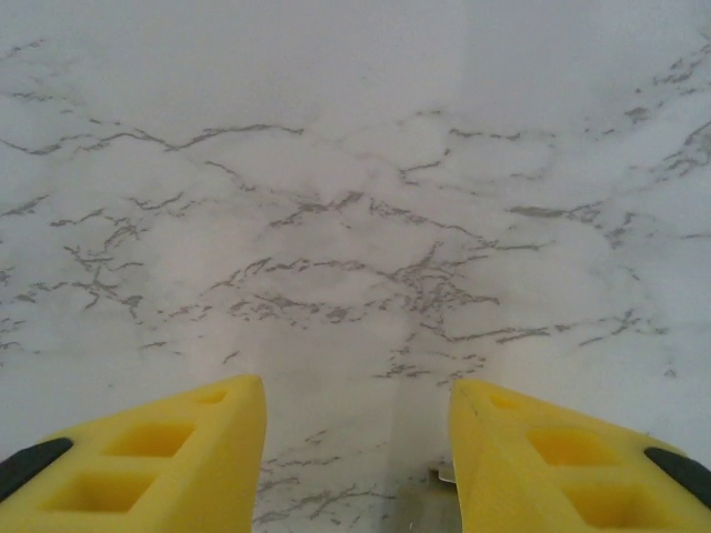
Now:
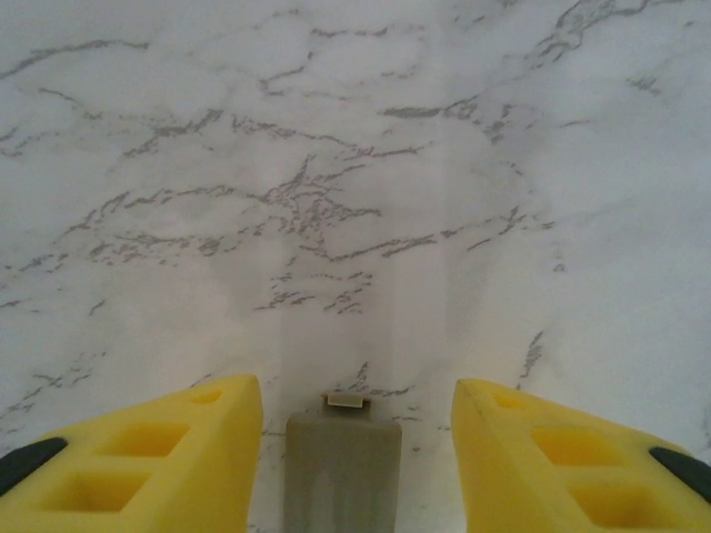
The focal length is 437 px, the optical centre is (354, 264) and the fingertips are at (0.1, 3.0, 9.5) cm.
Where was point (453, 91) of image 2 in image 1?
[578, 196]
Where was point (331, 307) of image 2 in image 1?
[444, 383]
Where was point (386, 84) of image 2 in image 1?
[514, 184]
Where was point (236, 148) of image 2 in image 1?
[371, 228]
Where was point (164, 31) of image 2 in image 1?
[318, 121]
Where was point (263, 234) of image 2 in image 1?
[388, 309]
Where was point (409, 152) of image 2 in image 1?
[531, 248]
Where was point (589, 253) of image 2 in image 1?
[702, 362]
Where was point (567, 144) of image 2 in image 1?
[687, 255]
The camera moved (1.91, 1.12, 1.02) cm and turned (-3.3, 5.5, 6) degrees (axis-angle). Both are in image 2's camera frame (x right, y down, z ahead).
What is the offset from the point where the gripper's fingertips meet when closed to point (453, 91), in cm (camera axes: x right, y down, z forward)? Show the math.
Same point in image 1: (578, 196)
Lens distortion: small
With the camera's turn undone = (578, 196) rotated by (3.3, -5.5, -6) degrees = (520, 153)
Shift in x = 520 − 453 = 67 px
Pixels from centre = 520 − 354 = 166 px
Depth = (focal length × move right − pixels from centre × move ahead) / shift = (437 × 1.91 − 166 × 1.02) / 67 = (834.67 − 169.32) / 67 = 665.35 / 67 = 9.9 cm
Right of the camera = (x − centre x) × depth / focal length = (453 − 354) × 9.9 / 437 = 2.2 cm
Down from the camera = (y − centre y) × depth / focal length = (91 − 264) × 9.9 / 437 = -3.9 cm
From the fingertips = (right, down, depth) − fingertips = (2.2, -3.9, 9.9) − (0.1, 3.0, 9.5) = (2.1, -6.9, 0.4) cm
Would closing now pinch that exact spot? no
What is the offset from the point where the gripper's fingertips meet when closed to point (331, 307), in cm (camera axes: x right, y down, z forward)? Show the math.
Same point in image 1: (444, 383)
Lens distortion: small
With the camera's turn undone = (444, 383) rotated by (3.3, -5.5, -6) degrees = (410, 347)
Shift in x = 410 − 331 = 79 px
Pixels from centre = 410 − 354 = 56 px
Depth = (focal length × move right − pixels from centre × move ahead) / shift = (437 × 1.91 − 56 × 1.02) / 79 = (834.67 − 57.12) / 79 = 777.55 / 79 = 9.8 cm
Right of the camera = (x − centre x) × depth / focal length = (331 − 354) × 9.8 / 437 = -0.5 cm
Down from the camera = (y − centre y) × depth / focal length = (307 − 264) × 9.8 / 437 = 1.0 cm
From the fingertips = (right, down, depth) − fingertips = (-0.5, 1.0, 9.8) − (0.1, 3.0, 9.5) = (-0.6, -2.0, 0.3) cm
Would closing now pinch that exact spot? maybe
